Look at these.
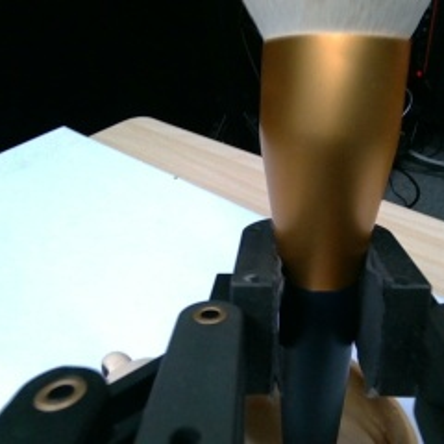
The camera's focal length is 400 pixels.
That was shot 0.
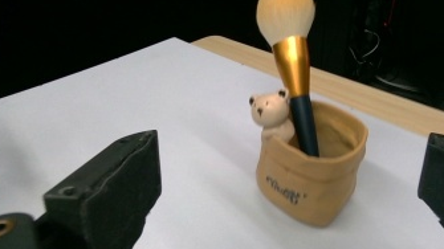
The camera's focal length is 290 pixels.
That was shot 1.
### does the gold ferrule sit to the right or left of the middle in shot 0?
Right

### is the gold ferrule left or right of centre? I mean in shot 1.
Right

